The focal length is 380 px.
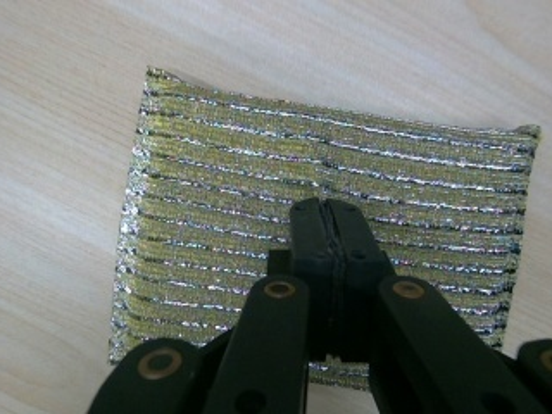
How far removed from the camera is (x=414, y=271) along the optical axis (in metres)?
0.12

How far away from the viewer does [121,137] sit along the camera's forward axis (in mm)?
142

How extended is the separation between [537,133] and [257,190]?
0.346ft

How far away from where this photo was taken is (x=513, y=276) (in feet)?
0.41

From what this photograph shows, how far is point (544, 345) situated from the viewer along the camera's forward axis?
59 millimetres

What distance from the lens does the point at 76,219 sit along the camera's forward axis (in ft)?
0.46

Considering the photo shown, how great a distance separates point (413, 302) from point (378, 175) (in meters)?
0.06

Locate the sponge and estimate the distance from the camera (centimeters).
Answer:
(256, 204), 12.3 centimeters

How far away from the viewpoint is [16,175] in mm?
143

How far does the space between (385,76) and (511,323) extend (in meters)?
0.10

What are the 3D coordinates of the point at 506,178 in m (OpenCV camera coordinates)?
(0.078, -0.010, 0.124)

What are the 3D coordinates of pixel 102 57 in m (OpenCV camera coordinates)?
(-0.065, -0.056, 0.143)

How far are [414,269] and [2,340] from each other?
0.493ft

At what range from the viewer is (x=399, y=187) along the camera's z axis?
0.12 m

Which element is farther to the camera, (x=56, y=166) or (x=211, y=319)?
(x=56, y=166)

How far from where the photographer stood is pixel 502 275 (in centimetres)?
12.0

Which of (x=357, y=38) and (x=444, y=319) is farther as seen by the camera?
(x=357, y=38)

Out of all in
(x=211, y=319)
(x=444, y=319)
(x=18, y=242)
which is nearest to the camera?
(x=444, y=319)
